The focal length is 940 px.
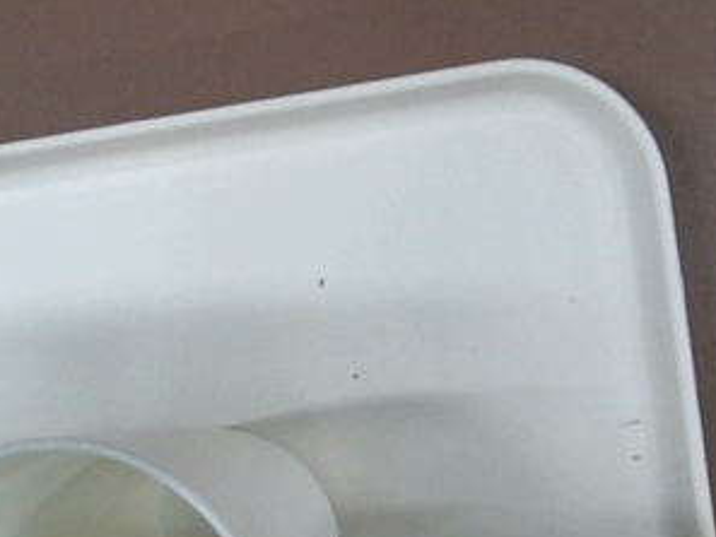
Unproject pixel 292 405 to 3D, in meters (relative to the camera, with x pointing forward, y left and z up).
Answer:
(0.231, 0.016, -0.034)

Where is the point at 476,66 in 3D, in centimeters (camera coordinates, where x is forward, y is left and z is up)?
(21.5, -2.7, 4.7)

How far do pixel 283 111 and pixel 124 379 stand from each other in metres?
0.08

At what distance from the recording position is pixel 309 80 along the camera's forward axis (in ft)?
0.77

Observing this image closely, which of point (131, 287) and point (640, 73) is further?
point (131, 287)

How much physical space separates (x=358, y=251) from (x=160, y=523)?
0.08 m

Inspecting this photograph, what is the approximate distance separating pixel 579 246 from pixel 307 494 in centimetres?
8.5

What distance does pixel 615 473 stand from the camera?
0.21m

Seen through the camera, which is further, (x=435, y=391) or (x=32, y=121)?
(x=32, y=121)

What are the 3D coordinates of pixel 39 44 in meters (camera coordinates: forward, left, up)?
(0.251, 0.086, 0.061)

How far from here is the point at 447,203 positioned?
22.4 centimetres

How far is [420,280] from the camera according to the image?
22.5 centimetres

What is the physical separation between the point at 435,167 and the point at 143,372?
0.297 feet

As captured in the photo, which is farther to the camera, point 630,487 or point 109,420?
point 109,420

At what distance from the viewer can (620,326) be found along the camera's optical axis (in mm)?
215

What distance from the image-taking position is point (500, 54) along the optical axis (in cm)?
22.6

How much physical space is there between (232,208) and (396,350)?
0.179 ft

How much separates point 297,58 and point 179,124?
0.112 feet

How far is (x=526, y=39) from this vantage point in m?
0.22

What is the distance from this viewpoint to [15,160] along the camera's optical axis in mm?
244

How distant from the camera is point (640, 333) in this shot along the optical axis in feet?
0.70
